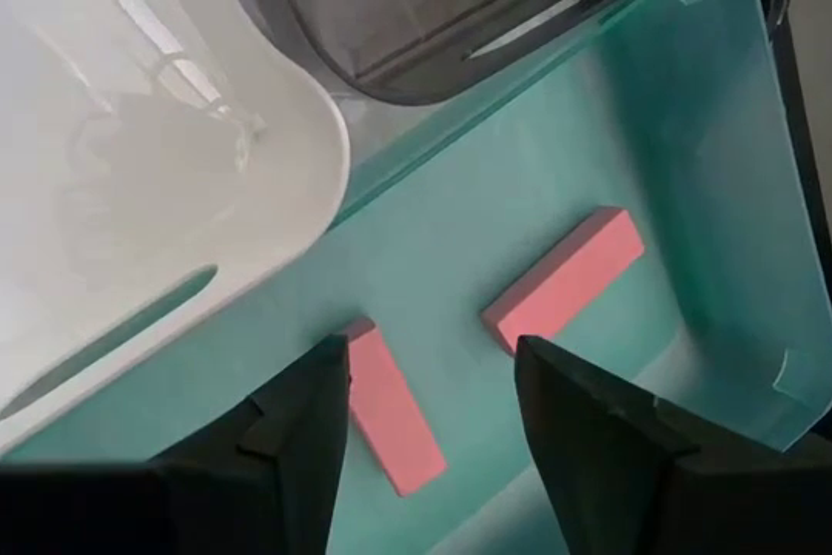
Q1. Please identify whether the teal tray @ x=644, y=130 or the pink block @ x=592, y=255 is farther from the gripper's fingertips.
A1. The teal tray

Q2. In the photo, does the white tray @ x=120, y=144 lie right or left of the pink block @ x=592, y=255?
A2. Left

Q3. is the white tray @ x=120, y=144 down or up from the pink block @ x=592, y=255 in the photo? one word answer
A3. Up

